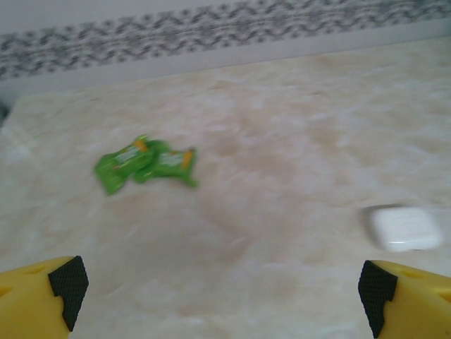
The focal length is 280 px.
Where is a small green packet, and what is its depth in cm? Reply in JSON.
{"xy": [173, 164], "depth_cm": 33.9}
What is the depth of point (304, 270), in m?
0.266
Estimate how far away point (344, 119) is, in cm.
39.2
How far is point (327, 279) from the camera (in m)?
0.259
